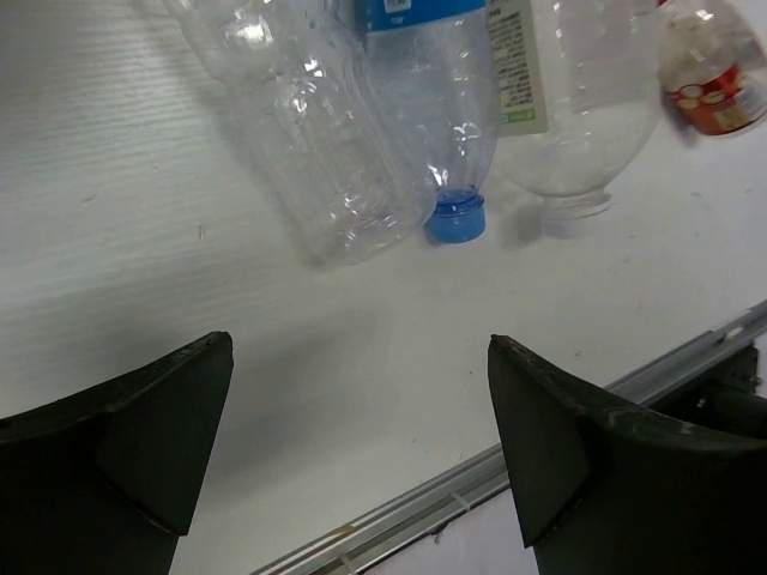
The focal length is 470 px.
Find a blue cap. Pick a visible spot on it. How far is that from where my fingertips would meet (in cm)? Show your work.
Where the fingertips would meet: pixel (357, 345), depth ≈ 14.9 cm
Blue cap: pixel (457, 222), depth ≈ 26.6 cm
Ahead = object depth − fingertip depth = 26.6 − 14.9 = 11.7 cm
Right of the fingertips ≈ 5.2 cm
Down from the fingertips ≈ -5.6 cm
Total distance = √(ahead² + right² + down²) = √(11.7² + 5.2² + (-5.6)²) = 14.0 cm
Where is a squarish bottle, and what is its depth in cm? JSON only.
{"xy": [352, 197], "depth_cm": 26.0}
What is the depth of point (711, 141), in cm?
40.8
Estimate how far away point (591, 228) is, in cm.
27.6
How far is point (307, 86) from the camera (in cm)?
23.5
